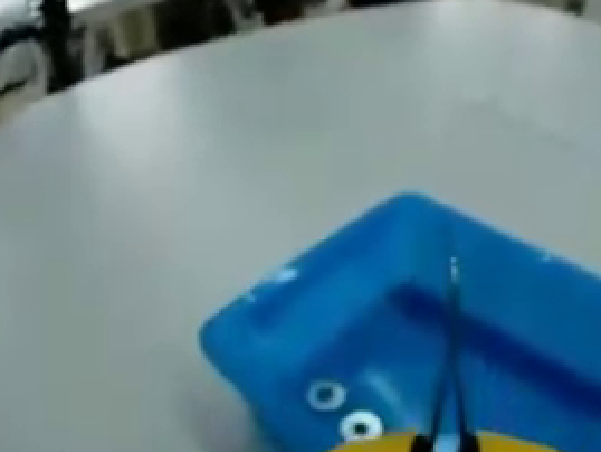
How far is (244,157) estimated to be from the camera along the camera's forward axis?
0.386 metres

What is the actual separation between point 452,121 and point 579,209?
0.159 metres

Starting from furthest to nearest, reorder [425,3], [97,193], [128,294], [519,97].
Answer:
[425,3], [519,97], [97,193], [128,294]

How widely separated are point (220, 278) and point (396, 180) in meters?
0.147

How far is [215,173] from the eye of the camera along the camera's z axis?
371 millimetres

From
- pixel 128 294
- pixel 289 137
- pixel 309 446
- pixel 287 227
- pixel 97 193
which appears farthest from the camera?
pixel 289 137

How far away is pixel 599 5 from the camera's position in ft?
6.631

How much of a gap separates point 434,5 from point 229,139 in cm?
64.5

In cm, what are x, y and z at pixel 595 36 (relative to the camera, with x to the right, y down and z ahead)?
(49.3, -33.4, 65.7)

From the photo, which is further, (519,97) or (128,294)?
(519,97)

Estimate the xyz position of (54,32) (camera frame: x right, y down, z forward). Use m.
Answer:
(-0.472, -0.327, 0.732)

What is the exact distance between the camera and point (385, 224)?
0.715 feet

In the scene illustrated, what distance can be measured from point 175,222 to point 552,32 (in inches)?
27.42

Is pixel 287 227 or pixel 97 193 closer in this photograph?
pixel 287 227

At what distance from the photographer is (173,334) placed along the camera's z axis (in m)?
0.241

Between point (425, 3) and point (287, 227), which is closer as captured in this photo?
point (287, 227)

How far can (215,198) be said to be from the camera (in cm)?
34.2

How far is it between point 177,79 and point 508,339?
1.707ft

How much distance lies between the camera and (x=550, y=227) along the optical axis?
0.271 meters

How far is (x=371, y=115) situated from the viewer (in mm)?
432

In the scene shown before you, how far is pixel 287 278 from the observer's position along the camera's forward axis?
0.191 meters

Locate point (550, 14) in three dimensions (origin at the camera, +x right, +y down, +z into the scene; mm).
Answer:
(485, -435, 793)

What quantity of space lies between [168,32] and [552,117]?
2389 millimetres
